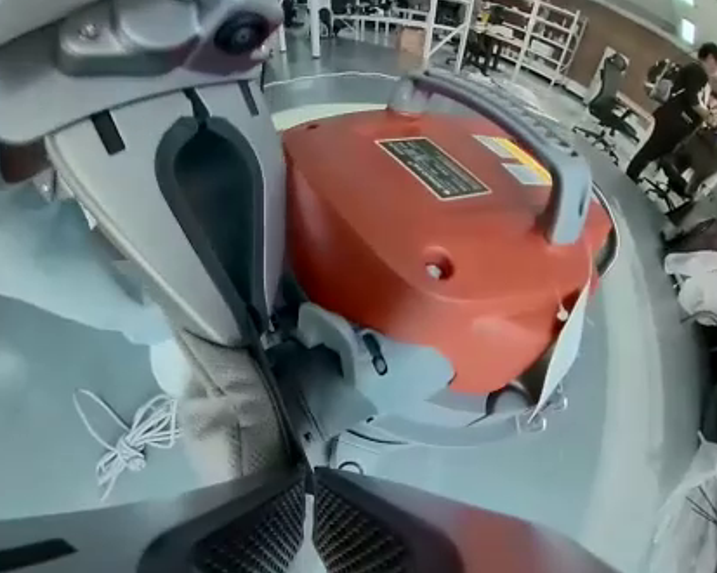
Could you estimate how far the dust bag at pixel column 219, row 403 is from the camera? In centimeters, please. Its depth is about 10.8 cm.
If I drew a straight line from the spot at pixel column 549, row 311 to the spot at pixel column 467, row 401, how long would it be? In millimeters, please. Estimated: 87 mm.
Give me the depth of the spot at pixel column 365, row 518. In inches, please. Somewhere near 2.1 in.
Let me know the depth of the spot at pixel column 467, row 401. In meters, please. Looks like 0.178 m.
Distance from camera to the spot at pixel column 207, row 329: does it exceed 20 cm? no
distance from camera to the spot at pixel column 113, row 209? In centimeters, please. The depth is 6.9 cm.
